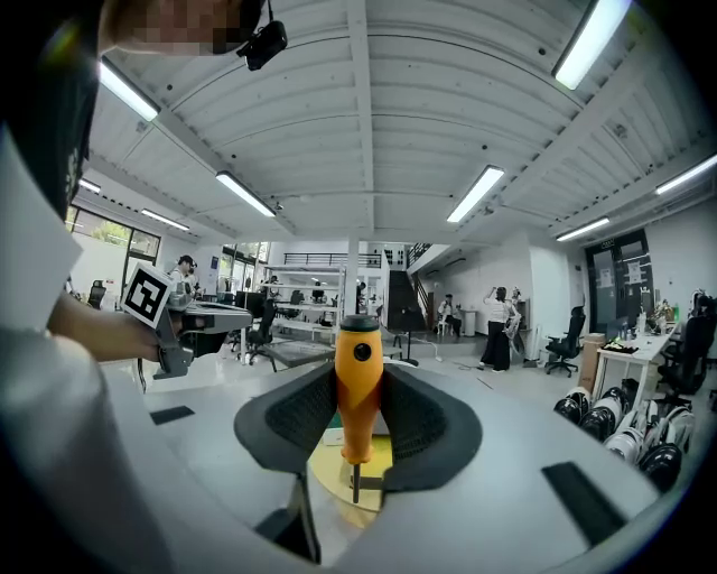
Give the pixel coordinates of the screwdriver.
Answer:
(359, 387)

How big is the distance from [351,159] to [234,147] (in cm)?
145.7

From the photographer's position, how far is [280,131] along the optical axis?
4.439 ft

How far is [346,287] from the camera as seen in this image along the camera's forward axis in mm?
3739

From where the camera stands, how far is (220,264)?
5720 millimetres

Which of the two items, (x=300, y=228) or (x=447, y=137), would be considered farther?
(x=300, y=228)

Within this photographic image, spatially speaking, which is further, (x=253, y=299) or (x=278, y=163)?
(x=253, y=299)

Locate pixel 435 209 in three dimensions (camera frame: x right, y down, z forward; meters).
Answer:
(1.358, -1.337, 2.784)

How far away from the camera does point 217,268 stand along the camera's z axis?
18.347 feet

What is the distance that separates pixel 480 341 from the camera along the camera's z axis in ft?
11.468

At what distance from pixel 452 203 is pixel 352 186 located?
168.1 cm

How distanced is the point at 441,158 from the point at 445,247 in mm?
3068

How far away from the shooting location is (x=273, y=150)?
1618 mm

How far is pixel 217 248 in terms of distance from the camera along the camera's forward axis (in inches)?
219.00

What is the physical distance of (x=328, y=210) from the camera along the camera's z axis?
10.246ft

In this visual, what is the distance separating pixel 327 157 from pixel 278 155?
62.2 centimetres

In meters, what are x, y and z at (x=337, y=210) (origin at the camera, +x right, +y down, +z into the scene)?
(-0.422, -1.400, 3.102)

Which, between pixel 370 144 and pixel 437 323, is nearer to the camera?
pixel 370 144
